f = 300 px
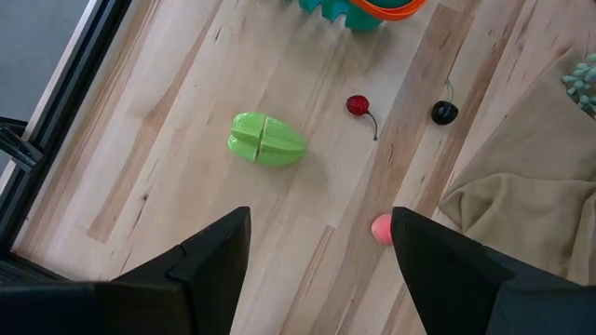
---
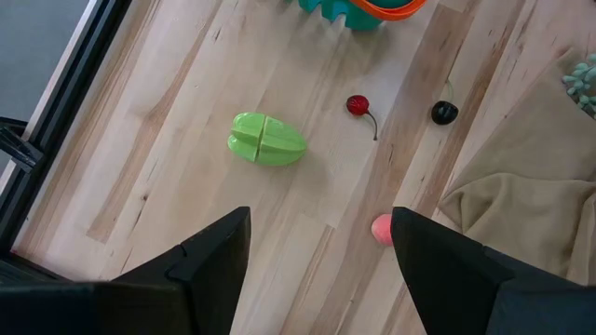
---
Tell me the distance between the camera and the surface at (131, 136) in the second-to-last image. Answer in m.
That's 0.332 m.
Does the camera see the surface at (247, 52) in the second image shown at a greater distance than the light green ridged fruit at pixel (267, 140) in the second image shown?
Yes
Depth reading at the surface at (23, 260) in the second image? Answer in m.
Estimated at 0.325 m.
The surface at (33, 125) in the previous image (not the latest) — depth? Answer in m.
The surface at (33, 125) in the previous image (not the latest) sits about 0.324 m away.
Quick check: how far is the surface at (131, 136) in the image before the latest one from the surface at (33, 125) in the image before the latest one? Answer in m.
It's about 0.104 m.
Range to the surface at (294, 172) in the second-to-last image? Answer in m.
It's roughly 0.328 m from the lens.
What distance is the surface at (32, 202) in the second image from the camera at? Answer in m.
Estimated at 0.330 m.
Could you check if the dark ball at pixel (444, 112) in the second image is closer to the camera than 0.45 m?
Yes
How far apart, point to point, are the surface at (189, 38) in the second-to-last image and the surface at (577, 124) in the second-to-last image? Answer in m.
It comes to 0.435 m.
